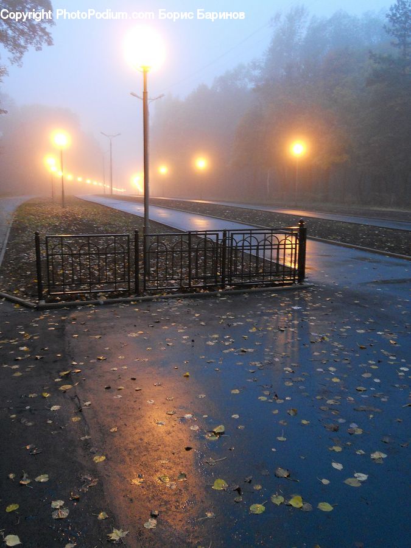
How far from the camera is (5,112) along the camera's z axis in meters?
41.9

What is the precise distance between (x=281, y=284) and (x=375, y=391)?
6114 mm

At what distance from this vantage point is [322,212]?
33.1 metres

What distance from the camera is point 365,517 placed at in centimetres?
317

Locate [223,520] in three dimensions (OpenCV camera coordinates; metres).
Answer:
(0.12, 1.66, 3.14)

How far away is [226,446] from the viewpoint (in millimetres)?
4051

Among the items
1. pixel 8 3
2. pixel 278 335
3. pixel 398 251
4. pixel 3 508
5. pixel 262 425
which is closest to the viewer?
pixel 3 508

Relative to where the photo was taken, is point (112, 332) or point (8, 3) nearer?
point (112, 332)

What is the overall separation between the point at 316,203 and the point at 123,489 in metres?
48.3

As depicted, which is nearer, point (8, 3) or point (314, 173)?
point (8, 3)

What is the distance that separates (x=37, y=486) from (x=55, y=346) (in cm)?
336

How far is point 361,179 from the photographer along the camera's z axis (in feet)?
169

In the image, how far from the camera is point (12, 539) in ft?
9.78

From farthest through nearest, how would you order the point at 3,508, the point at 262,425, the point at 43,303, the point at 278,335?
the point at 43,303 → the point at 278,335 → the point at 262,425 → the point at 3,508

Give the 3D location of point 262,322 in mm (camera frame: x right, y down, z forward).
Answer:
(982, 831, 8016)

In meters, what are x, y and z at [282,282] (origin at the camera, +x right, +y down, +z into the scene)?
(1.87, 0.20, 11.30)

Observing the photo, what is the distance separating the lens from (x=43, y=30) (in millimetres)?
34188

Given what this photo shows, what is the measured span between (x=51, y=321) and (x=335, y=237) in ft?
47.0

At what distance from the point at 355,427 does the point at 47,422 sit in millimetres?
2930

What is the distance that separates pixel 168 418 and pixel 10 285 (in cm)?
775

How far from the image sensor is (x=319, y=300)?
31.6ft

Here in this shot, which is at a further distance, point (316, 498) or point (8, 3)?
point (8, 3)

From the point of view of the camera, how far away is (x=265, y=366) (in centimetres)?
593
